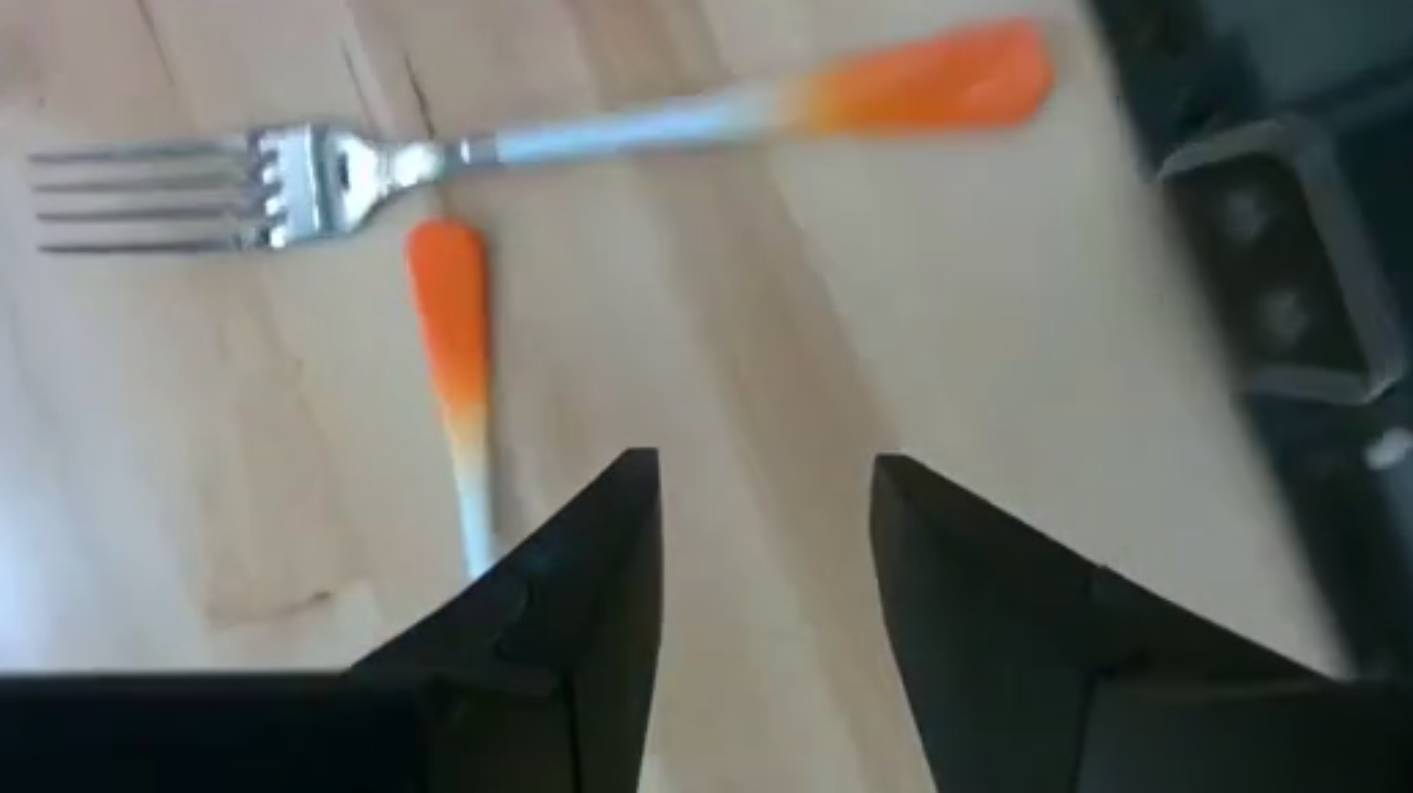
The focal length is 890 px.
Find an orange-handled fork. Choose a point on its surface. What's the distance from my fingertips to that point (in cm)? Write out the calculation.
Where the fingertips would meet: at (770, 490), depth: about 11.0 cm
Orange-handled fork: at (275, 187), depth: about 19.7 cm
Forward = object depth - fingertip depth = 19.7 - 11.0 = 8.7 cm
Right of the fingertips: about -10.2 cm
Down from the fingertips: about -5.2 cm
Straight-line distance = sqrt(forward^2 + right^2 + down^2) = sqrt(8.7^2 + (-10.2)^2 + (-5.2)^2) = 14.4 cm
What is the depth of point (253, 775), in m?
0.04
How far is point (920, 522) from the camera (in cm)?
8.7
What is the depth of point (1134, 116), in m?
0.17
